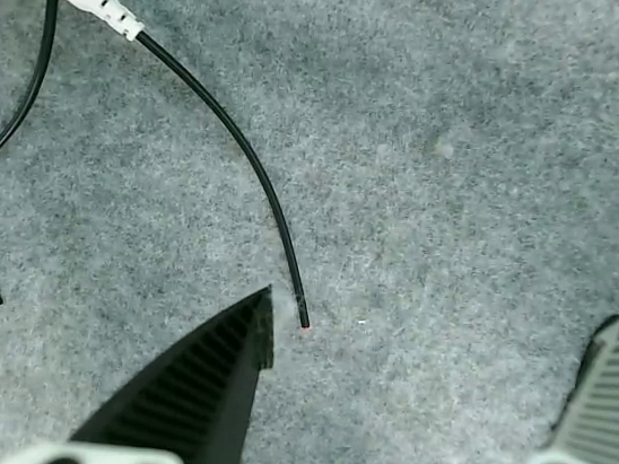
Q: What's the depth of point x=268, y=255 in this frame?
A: 198 millimeters
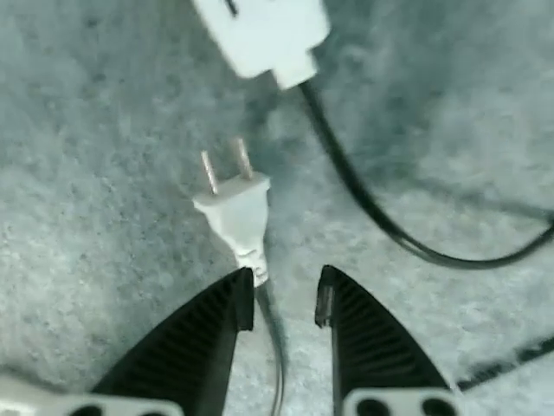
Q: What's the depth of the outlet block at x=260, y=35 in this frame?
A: 100 millimeters
